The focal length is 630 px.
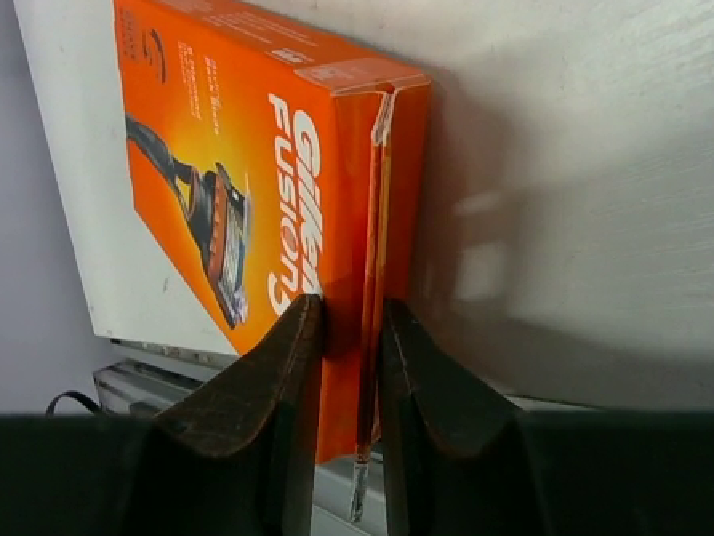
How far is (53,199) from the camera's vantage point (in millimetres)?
656

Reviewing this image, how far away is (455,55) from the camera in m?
0.13

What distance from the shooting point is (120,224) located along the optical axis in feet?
1.42

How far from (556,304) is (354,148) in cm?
5.1

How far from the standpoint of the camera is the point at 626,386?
0.12 m

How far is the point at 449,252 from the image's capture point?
0.15 meters

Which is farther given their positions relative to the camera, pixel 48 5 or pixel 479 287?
pixel 48 5

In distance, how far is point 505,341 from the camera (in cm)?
14.0

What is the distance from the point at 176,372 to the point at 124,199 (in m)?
0.13

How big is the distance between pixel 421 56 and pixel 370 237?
0.04 metres

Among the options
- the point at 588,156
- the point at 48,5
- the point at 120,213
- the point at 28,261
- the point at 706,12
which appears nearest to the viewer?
the point at 706,12

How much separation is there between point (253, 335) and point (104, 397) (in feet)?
1.68

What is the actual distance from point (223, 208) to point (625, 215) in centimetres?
11.9

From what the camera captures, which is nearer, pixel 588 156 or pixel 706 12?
pixel 706 12

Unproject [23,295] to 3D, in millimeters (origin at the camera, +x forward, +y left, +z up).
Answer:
(638, 339, -28)

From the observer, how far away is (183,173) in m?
0.22

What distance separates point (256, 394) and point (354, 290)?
0.178 ft

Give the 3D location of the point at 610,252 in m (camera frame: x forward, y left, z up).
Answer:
(0.111, -0.045, 0.003)

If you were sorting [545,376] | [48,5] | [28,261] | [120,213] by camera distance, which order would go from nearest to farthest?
1. [545,376]
2. [120,213]
3. [48,5]
4. [28,261]

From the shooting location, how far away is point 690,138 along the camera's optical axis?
0.307 ft

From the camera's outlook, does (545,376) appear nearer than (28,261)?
Yes

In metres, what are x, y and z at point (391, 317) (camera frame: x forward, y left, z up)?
(0.128, -0.007, -0.010)

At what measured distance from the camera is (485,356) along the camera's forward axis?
0.15 meters
